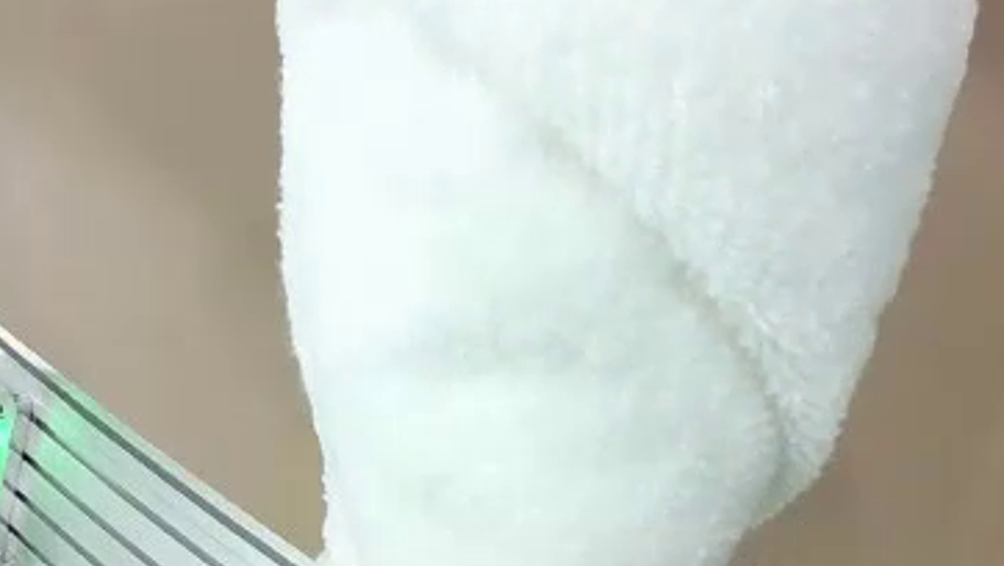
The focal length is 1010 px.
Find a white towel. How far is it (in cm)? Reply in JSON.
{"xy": [625, 51], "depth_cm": 8.1}
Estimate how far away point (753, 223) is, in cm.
8.7
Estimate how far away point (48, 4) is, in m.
0.356
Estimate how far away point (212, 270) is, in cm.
33.5
